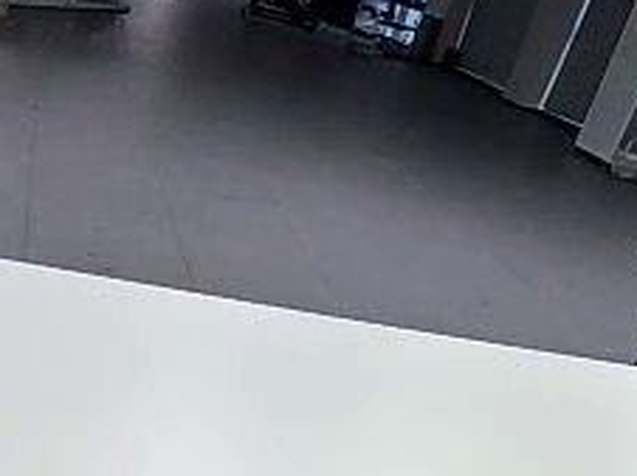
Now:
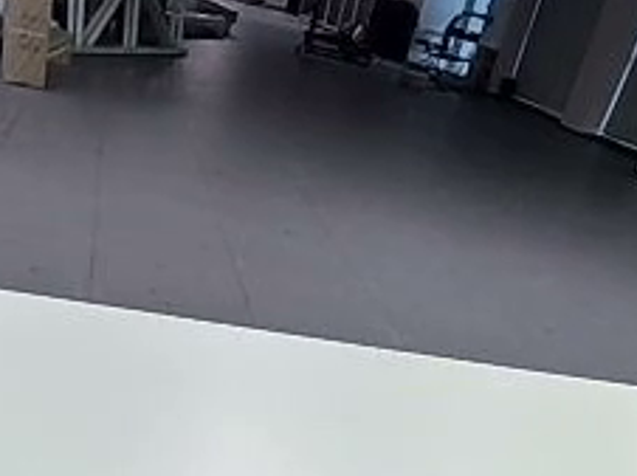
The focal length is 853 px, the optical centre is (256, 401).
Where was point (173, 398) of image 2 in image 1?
[79, 359]
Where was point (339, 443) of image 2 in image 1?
[253, 408]
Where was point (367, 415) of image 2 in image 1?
[284, 379]
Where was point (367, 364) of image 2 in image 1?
[288, 327]
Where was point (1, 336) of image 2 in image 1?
out of view
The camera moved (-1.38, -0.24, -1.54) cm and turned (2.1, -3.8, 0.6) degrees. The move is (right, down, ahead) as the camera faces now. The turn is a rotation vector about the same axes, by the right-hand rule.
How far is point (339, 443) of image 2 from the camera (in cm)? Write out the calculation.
Same point in image 1: (253, 408)
Lens distortion: small
Without the rotation = (253, 408) rotated by (-2.1, 3.8, -0.6) degrees = (310, 439)
Disparity in x = 310 − 339 = -29 px
Pixels from centre = 310 − 256 = 54 px
Depth = (focal length × move right − pixels from centre × move ahead) / disparity = (853 × (-1.38) − 54 × (-1.54)) / (-29) = (-1177.14 − (-83.16)) / (-29) = -1093.98 / (-29) = 37.7 cm
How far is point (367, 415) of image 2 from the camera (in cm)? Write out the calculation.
Same point in image 1: (284, 379)
Lens distortion: small
Without the rotation = (284, 379) rotated by (-2.1, 3.8, -0.6) degrees = (341, 410)
Disparity in x = 341 − 367 = -26 px
Pixels from centre = 341 − 256 = 85 px
Depth = (focal length × move right − pixels from centre × move ahead) / disparity = (853 × (-1.38) − 85 × (-1.54)) / (-26) = (-1177.14 − (-130.9)) / (-26) = -1046.24 / (-26) = 40.2 cm
